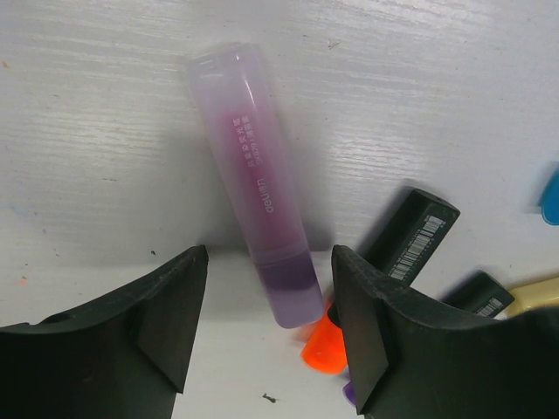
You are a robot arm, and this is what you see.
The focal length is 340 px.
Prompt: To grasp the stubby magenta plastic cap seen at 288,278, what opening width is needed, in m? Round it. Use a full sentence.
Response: The stubby magenta plastic cap seen at 288,278 is approximately 0.02 m in width.

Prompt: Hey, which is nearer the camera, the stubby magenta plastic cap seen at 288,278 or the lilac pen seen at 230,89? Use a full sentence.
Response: Weighing the stubby magenta plastic cap seen at 288,278 against the lilac pen seen at 230,89 for camera distance, the nearer is the lilac pen.

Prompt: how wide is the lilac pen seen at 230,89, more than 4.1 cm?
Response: no

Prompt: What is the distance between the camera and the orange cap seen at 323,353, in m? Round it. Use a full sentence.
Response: Seen from the camera, the orange cap seen at 323,353 lies at a depth of 0.17 m.

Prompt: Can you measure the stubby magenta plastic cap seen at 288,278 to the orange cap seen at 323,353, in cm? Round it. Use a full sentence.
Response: A straight line from the stubby magenta plastic cap seen at 288,278 to the orange cap seen at 323,353 would be 6 cm long.

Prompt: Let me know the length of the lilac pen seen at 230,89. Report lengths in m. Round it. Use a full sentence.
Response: The estimated length of the lilac pen seen at 230,89 is 0.12 m.

